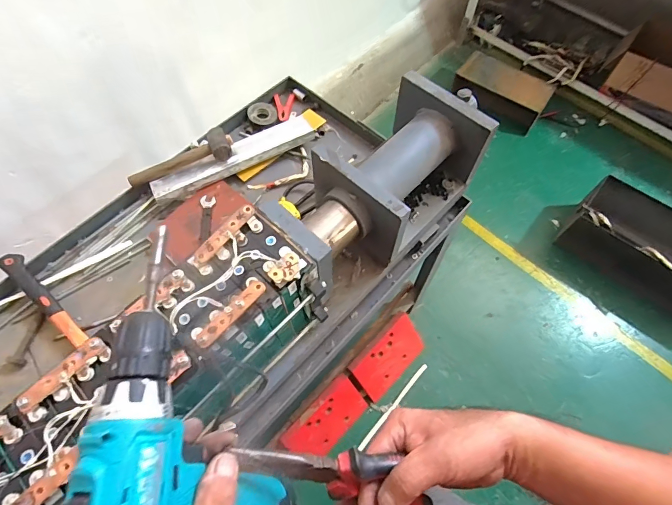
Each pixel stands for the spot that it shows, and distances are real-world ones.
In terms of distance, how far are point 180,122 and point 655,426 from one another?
6.638ft

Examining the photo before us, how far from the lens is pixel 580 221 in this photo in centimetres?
151.0

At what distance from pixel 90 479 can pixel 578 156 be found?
6.734 ft

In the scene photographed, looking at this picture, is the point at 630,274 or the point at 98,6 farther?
the point at 630,274

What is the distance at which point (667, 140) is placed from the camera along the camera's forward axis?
5.958ft

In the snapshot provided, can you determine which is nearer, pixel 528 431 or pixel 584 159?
pixel 528 431

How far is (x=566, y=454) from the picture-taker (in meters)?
0.322

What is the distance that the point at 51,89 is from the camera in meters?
1.087

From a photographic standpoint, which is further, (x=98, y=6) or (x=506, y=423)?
(x=98, y=6)

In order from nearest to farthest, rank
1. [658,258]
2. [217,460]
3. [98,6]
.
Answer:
[217,460] → [98,6] → [658,258]

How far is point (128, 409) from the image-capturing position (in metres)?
0.245

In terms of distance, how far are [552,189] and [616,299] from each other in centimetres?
52.4

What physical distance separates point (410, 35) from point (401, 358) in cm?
156.6

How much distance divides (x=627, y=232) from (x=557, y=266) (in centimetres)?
34.7

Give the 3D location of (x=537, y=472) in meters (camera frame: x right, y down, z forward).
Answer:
(0.167, 0.182, 0.325)

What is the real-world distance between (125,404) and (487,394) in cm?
146.8

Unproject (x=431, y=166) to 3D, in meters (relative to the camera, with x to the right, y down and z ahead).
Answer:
(0.180, -0.161, 0.740)

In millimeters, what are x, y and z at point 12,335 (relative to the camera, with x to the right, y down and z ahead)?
(-663, 169, 804)

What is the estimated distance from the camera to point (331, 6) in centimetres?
166.2

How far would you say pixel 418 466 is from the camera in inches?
12.04

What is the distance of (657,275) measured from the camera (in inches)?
56.01

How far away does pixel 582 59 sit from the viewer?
183.9cm

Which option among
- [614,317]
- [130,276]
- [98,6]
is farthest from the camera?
[614,317]
